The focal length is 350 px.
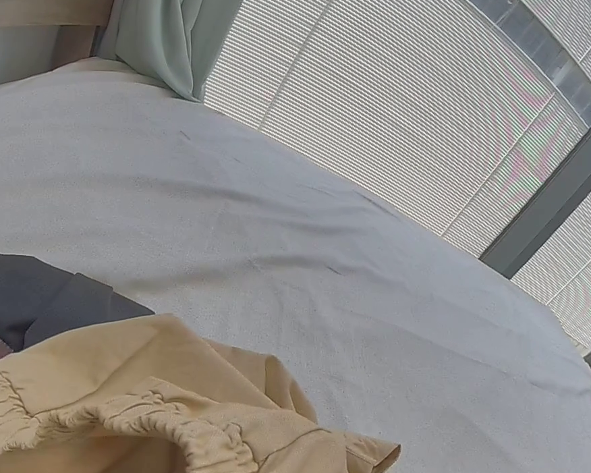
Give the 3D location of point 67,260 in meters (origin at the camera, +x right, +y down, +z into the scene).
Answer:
(-0.205, 0.012, 0.294)

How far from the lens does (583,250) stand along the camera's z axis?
1.255 metres

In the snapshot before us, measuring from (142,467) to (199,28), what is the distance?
1.014m

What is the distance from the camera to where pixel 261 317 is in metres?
0.363

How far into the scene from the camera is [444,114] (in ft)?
3.717

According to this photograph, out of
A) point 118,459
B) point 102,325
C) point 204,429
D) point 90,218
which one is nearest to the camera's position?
point 204,429

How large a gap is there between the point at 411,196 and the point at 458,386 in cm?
93.6

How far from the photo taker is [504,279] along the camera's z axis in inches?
47.50

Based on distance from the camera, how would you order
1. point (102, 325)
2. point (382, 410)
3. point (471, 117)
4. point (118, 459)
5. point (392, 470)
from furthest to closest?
point (471, 117) → point (382, 410) → point (392, 470) → point (102, 325) → point (118, 459)

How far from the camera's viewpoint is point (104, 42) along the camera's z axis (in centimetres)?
87.8

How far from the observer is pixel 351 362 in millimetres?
370

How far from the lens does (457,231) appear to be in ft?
4.403

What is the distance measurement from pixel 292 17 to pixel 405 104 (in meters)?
0.441

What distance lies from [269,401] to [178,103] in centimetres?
86.1

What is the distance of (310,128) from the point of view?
1.164m

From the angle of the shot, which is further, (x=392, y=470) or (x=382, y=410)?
(x=382, y=410)

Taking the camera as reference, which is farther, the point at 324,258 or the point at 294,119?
the point at 294,119

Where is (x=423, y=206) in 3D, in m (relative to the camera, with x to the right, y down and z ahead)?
(0.478, -0.126, 1.292)

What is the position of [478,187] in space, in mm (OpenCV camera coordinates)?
(693, -215, 1258)

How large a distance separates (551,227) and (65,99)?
5.031 feet

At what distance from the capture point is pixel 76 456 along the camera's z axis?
14.0cm

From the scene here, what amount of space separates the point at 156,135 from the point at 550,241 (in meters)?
1.440

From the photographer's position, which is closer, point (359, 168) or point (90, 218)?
point (90, 218)
